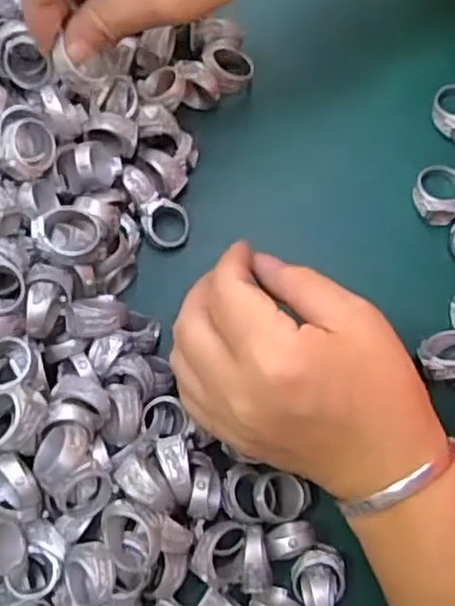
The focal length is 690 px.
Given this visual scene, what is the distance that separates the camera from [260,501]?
0.31m

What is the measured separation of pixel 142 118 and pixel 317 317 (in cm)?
13.8

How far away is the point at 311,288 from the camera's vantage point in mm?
289

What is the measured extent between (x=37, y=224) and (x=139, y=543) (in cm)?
14.8

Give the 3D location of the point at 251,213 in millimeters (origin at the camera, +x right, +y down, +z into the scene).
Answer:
(13, -48, 377)

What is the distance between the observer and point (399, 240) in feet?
1.22

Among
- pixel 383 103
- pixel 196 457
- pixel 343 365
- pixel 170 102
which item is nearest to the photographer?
pixel 343 365

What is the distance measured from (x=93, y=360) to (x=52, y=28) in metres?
0.14

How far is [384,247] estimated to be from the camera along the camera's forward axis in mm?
370

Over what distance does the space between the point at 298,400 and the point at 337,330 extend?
0.04 m

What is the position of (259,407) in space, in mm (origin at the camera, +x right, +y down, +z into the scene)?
(12, 40, 260)

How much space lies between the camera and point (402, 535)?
0.877ft

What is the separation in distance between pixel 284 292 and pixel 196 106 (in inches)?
5.42

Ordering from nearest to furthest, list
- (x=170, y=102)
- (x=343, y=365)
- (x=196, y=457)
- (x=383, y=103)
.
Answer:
1. (x=343, y=365)
2. (x=196, y=457)
3. (x=170, y=102)
4. (x=383, y=103)

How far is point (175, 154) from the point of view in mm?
354

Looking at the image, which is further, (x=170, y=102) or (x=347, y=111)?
(x=347, y=111)

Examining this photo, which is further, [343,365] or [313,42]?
[313,42]

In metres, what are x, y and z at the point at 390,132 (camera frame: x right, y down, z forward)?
(0.087, -0.091, 0.383)

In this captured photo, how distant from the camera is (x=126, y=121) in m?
0.34

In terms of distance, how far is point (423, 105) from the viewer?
383 mm

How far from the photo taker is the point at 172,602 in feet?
0.98

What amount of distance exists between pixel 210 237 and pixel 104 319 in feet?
0.30

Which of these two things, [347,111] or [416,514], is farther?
[347,111]
